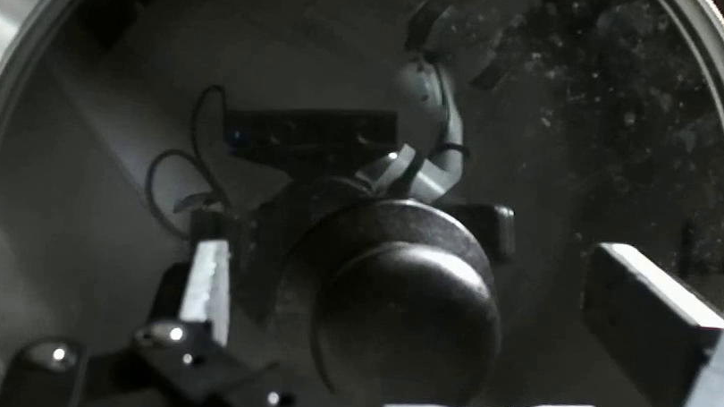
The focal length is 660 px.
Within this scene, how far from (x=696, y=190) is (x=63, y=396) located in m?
0.20

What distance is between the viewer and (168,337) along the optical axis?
0.362 ft

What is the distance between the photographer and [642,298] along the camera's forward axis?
0.14 metres

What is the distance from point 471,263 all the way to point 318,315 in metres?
0.04

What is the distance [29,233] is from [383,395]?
0.13m

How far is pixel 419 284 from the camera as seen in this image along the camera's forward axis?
156mm

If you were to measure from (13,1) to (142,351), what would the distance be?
126mm

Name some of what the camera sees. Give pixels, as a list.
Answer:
- round glass lid [209,2]

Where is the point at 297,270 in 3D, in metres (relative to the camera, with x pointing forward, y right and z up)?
(0.166, -0.017, -0.017)

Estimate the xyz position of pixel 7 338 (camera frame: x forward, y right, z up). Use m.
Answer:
(0.188, -0.107, -0.041)

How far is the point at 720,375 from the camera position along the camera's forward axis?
0.11 m

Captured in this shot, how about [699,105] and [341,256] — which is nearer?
[341,256]

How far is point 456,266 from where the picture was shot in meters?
0.16

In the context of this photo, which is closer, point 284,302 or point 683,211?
point 284,302

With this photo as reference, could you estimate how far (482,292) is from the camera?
15.9 centimetres

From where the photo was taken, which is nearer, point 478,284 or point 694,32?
point 478,284

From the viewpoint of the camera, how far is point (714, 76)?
207mm

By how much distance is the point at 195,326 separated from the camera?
0.383 feet
